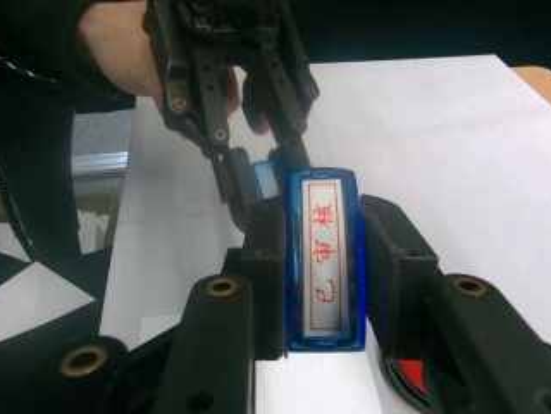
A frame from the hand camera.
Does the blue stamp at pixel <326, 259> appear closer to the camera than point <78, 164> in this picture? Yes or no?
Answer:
yes
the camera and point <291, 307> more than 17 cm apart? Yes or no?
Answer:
no
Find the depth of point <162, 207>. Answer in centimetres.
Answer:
32.7 cm
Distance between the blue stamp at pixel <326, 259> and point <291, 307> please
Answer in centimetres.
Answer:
1.4 cm
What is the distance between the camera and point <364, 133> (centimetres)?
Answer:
40.1 cm
